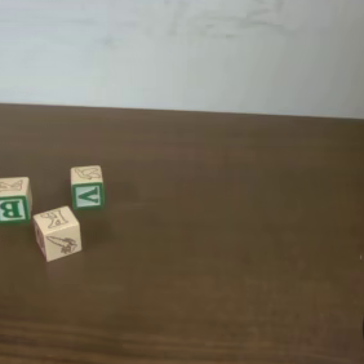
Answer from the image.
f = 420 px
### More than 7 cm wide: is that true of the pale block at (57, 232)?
No.

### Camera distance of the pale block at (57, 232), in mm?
337 mm.

